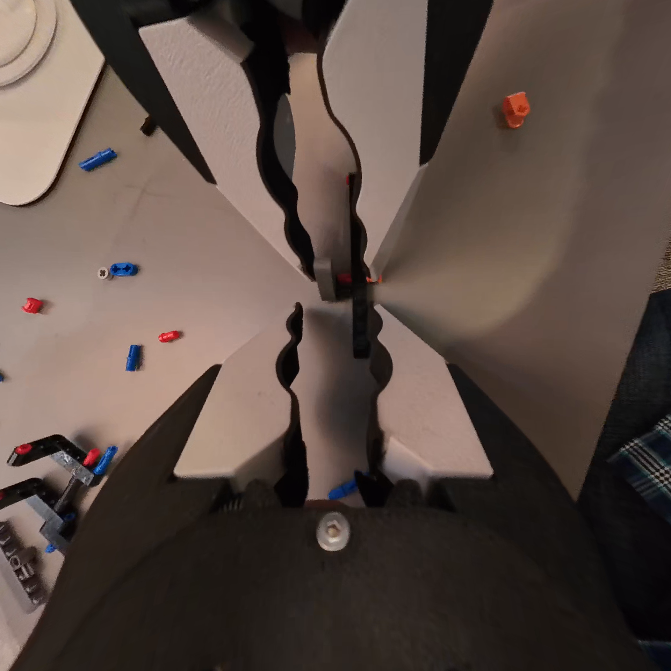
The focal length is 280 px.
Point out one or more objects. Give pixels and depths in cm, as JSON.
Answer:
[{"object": "table", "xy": [508, 217], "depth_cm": 14.8}, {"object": "orange connector", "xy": [514, 109], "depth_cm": 14.4}, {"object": "blue connector", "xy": [123, 269], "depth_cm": 17.3}]

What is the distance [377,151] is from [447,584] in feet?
0.335

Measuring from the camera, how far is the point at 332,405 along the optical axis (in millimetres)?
153

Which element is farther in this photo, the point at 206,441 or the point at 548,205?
the point at 548,205

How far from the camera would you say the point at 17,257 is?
0.189 metres

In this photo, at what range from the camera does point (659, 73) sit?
0.143 meters

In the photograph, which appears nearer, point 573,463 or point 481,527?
point 481,527

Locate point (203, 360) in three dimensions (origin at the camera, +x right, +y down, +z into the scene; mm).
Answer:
(-78, 15, 165)

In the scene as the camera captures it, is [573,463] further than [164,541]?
Yes

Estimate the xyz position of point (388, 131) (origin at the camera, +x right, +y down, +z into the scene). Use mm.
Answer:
(15, -58, 80)

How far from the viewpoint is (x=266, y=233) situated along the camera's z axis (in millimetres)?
117

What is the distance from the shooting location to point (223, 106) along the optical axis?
3.15 inches

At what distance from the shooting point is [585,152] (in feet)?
0.475

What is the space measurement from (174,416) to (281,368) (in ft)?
0.109

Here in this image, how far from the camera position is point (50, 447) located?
15.6 centimetres

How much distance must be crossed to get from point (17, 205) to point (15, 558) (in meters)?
0.222

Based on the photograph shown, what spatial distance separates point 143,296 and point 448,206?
0.615 feet

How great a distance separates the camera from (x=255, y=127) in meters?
0.083
